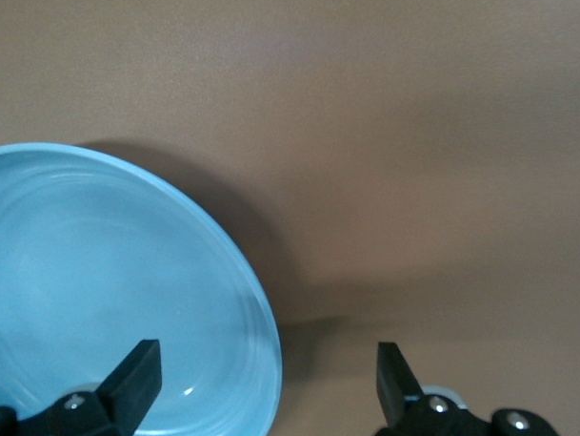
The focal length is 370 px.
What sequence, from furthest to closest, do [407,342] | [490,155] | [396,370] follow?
[407,342] → [490,155] → [396,370]

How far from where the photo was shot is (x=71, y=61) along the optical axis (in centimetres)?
16.2

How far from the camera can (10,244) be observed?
0.634 feet

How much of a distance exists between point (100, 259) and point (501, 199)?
190 millimetres

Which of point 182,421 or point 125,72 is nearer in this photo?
point 125,72

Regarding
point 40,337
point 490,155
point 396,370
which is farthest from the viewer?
point 40,337

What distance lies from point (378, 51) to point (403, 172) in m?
0.049

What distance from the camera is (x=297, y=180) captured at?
0.533ft

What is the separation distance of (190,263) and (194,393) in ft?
0.257

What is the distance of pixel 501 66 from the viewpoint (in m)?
0.136

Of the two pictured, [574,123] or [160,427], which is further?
[160,427]

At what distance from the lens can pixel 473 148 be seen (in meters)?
0.147

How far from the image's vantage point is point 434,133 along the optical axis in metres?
0.147

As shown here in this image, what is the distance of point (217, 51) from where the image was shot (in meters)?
0.151

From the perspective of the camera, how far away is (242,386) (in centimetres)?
19.3

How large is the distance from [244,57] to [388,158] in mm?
72

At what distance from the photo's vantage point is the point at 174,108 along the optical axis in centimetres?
16.1

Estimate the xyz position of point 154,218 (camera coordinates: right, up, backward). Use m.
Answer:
(-0.063, 0.000, -0.173)

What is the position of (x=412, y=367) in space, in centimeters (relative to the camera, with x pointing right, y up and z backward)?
(6.1, -7.5, -18.2)

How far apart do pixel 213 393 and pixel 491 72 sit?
20.1cm

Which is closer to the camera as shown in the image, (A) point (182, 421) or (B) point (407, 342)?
(B) point (407, 342)

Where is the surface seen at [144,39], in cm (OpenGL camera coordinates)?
(-6.1, 7.5, -15.4)

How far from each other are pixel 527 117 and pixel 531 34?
0.030 metres
